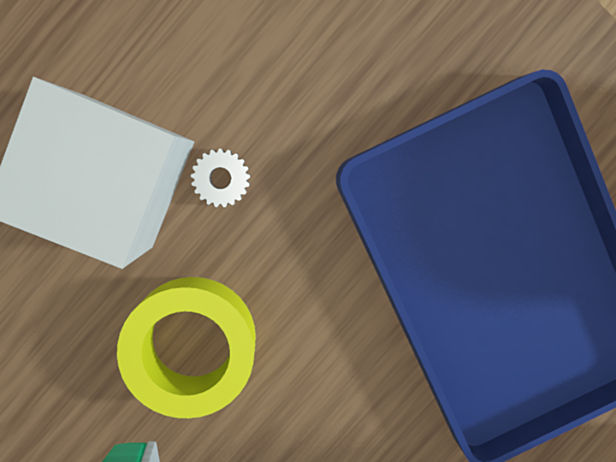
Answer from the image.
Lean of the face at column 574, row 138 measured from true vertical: 1 deg
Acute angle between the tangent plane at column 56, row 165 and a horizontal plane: 0 deg
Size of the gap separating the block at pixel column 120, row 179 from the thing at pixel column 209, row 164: 0.4 cm
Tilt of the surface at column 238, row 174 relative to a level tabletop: 0 deg
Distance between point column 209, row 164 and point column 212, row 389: 8.3 cm
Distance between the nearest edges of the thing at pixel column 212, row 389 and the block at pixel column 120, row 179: 1.5 cm
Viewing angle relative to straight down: 8 deg
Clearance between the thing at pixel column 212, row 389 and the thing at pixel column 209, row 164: 2.9 cm
